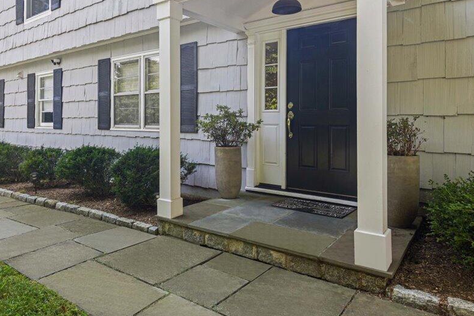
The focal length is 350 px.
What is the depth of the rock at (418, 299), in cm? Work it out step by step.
Edges: (390, 292), (439, 305)
Physical size ≈ 32.3 cm
Size in pixels = sqrt((439 - 390)^2 + (305 - 292)^2) = 51 px
Distance from the camera = focal length * physical size / size in pixels = 350 * 32.3 / 51 = 221.7 cm
